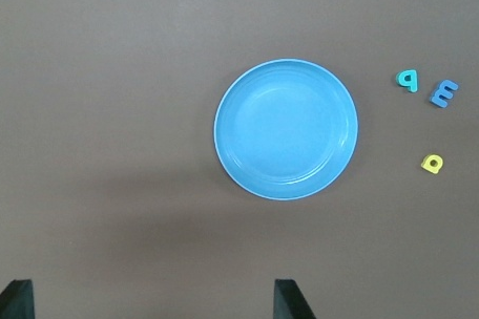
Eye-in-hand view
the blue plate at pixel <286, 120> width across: 8 in
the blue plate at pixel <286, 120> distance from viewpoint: 23 in
